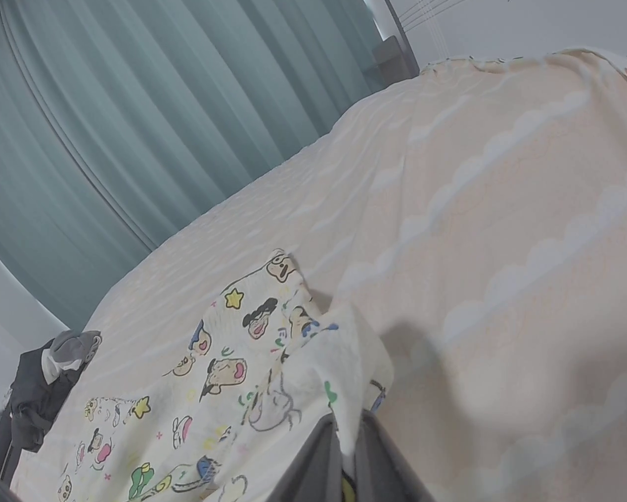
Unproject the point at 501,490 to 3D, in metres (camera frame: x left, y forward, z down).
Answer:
(-0.072, 0.057, 0.092)

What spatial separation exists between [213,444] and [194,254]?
604mm

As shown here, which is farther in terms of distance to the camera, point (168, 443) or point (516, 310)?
point (168, 443)

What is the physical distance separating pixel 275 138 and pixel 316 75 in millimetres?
388

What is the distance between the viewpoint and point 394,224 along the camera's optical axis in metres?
0.196

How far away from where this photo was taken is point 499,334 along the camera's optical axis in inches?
3.75

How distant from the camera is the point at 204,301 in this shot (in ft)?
1.305

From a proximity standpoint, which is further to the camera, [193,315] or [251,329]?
[193,315]

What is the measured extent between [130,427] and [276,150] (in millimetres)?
1339

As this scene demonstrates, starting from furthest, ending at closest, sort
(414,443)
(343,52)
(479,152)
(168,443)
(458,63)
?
(343,52)
(458,63)
(168,443)
(479,152)
(414,443)

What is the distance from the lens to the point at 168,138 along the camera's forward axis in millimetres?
1252

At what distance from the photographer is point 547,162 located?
11.6 cm

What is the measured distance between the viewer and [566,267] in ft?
0.292

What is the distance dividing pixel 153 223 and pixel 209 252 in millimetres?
1184

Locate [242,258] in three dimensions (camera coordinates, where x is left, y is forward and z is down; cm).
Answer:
(12.5, 44.6, 1.3)

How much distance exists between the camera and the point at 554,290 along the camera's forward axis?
0.088 m

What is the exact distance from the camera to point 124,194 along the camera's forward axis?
1.382m

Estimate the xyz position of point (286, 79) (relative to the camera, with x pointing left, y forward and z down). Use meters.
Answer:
(0.146, 1.156, -0.846)

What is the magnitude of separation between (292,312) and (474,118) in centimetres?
21.0

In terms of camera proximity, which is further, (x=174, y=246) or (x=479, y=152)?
(x=174, y=246)

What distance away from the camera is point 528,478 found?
0.054 m

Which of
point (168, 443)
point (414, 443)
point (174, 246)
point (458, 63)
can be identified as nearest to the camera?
point (414, 443)

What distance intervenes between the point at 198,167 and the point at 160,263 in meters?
0.668
